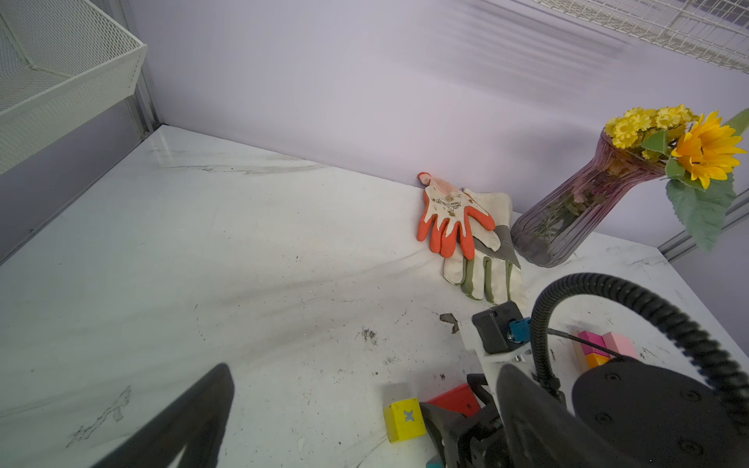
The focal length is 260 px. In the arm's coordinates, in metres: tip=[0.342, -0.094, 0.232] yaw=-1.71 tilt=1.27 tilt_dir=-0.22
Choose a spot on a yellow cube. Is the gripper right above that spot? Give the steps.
Yellow cube: at (404, 420)
Going straight down, the gripper lands at: (308, 466)
Gap right in the picture ≈ 0.084 m
Gap up in the picture ≈ 0.030 m
Picture right, in the arm's axes = (cos(yaw), sin(yaw)) = (cos(-1.71), sin(-1.71)) = (-0.139, -0.990)
Picture up, in the arm's axes = (-sin(yaw), cos(yaw)) = (0.990, -0.139)
Move = gap right * picture right + gap up * picture up = 0.084 * (-0.139, -0.990) + 0.030 * (0.990, -0.139) = (0.018, -0.087) m
New position = tip + move = (0.342, -0.094) + (0.018, -0.087) = (0.360, -0.181) m
Distance to move = sqrt(0.018^2 + (-0.087)^2) = 0.089 m
Lined up (within 0.02 m)? 0.089 >= 0.02, so no
